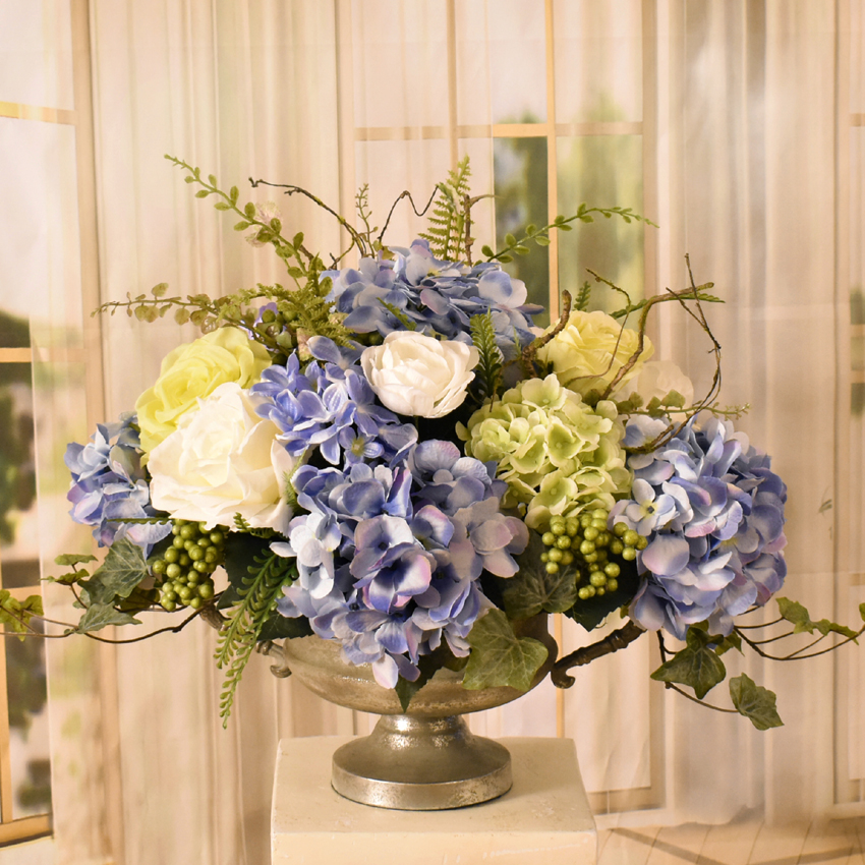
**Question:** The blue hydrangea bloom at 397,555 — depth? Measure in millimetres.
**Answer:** 898 millimetres.

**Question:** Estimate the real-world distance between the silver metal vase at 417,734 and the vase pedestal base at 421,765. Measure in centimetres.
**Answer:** 2.3 centimetres.

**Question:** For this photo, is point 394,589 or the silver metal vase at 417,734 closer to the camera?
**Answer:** Point 394,589.

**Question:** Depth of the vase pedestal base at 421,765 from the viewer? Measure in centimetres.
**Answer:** 104.2 centimetres.

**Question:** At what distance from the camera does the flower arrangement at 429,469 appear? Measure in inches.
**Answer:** 36.8 inches.

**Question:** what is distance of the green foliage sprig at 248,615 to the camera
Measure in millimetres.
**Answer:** 951 millimetres.

